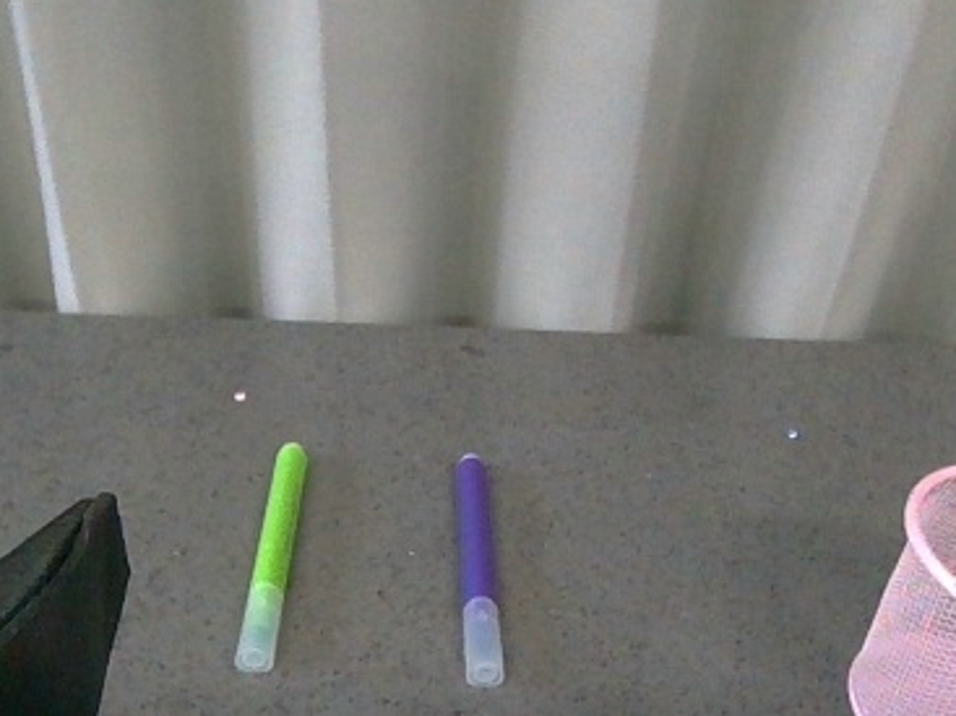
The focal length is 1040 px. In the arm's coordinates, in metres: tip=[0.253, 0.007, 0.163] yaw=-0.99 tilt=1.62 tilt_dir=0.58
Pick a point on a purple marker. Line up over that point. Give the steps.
Purple marker: pixel (483, 647)
Spot straight below the gripper: below the image
Error right in the image ≈ 0.017 m
Error up in the image ≈ 0.244 m
Image right, in the arm's axes = (cos(yaw), sin(yaw)) = (cos(-0.99), sin(-0.99)) = (0.549, -0.836)
Image up, in the arm's axes = (-sin(yaw), cos(yaw)) = (0.836, 0.549)
Move = error right · image right + error up · image up = 0.017 · (0.549, -0.836) + 0.244 · (0.836, 0.549) = (0.213, 0.120) m
Target = tip + move = (0.253, 0.007) + (0.213, 0.120) = (0.466, 0.127) m
Length of the move = √(0.213² + 0.120²) = 0.244 m
Already lined up (within 0.02 m)? 0.244 ≥ 0.02, so no
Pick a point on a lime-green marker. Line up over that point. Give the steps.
Lime-green marker: pixel (259, 644)
Spot straight below the gripper: below the image
Error right in the image ≈ -0.077 m
Error up in the image ≈ 0.242 m
Image right, in the arm's axes = (cos(yaw), sin(yaw)) = (cos(-0.99), sin(-0.99)) = (0.549, -0.836)
Image up, in the arm's axes = (-sin(yaw), cos(yaw)) = (0.836, 0.549)
Move = error right · image right + error up · image up = -0.077 · (0.549, -0.836) + 0.242 · (0.836, 0.549) = (0.160, 0.197) m
Target = tip + move = (0.253, 0.007) + (0.160, 0.197) = (0.413, 0.204) m
Length of the move = √(0.160² + 0.197²) = 0.254 m
Already lined up (within 0.02 m)? 0.254 ≥ 0.02, so no
